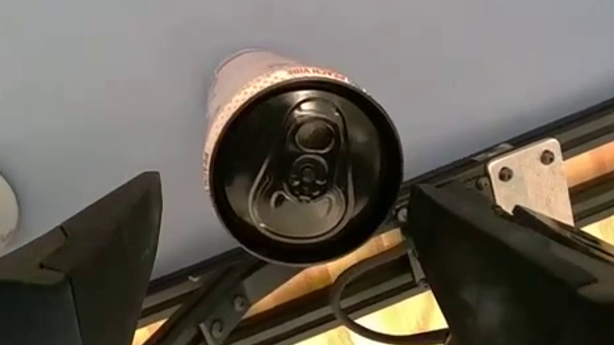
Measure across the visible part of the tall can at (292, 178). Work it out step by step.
Physical size ≈ 5.6 cm
Edges: (269, 260), (325, 69)
Size in the image = √((325 − 269)² + (260 − 69)²) = 199 px
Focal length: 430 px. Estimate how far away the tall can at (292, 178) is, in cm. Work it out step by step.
Distance = focal length × physical size / size in the image = 430 × 5.6 / 199 = 12.1 cm
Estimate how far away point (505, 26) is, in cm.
26.8
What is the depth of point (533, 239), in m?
0.074
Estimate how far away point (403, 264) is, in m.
0.270
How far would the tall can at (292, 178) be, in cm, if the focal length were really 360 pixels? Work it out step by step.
Distance = focal length × physical size / size in the image = 360 × 5.6 / 199 = 10.1 cm
